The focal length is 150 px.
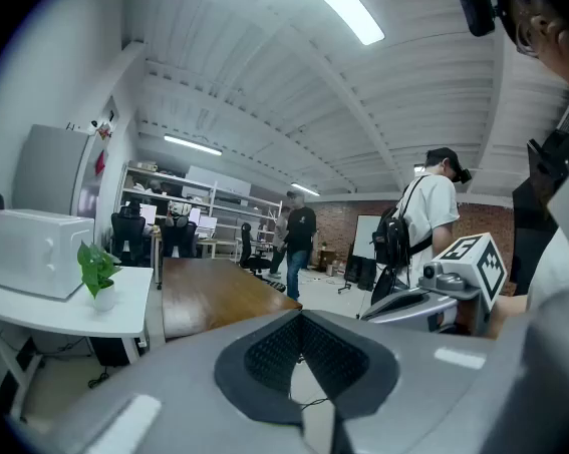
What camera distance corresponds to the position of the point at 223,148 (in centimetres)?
347.5

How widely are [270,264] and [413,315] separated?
3007mm

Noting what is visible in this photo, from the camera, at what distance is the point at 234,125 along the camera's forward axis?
259.1 centimetres

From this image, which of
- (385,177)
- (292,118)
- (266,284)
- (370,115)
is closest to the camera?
(266,284)

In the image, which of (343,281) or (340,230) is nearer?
(343,281)

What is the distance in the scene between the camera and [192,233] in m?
1.961

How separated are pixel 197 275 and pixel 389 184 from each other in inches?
187.20

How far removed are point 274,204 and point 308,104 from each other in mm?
2792

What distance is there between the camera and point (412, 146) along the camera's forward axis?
6.417 feet

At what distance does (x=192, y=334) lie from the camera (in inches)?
15.26

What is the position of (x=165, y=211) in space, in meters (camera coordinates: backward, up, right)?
(-2.855, 0.346, -2.543)

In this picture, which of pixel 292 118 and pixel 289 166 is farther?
pixel 289 166

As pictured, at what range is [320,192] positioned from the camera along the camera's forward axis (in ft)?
17.405

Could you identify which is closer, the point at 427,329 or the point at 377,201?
the point at 427,329

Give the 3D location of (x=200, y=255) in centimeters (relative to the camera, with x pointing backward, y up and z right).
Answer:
(-302.4, -57.6, -179.3)

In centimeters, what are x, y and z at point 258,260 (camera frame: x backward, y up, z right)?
(-287.6, -63.2, -50.5)

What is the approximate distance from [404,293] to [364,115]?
2336mm

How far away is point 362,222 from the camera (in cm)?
288.5

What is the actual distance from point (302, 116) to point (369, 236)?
97.07 inches

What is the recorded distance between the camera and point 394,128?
176.2 cm

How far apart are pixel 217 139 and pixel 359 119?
2.974 metres

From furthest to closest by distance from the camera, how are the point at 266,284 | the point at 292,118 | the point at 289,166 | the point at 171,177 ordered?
the point at 289,166, the point at 171,177, the point at 292,118, the point at 266,284

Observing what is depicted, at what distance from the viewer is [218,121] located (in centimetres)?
248.1
